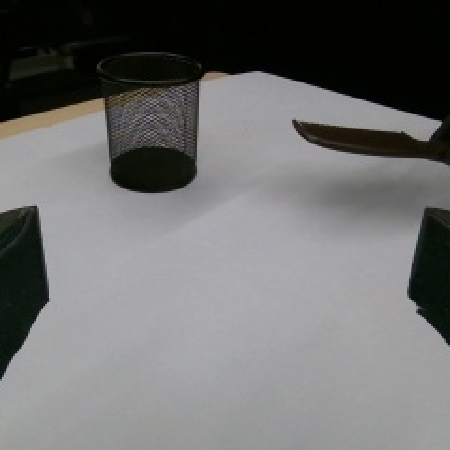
[INFO] the cup overall length: 0.13 metres.
[INFO] width across the cup: 0.08 metres.
[INFO] the comb distance to camera: 0.32 metres.
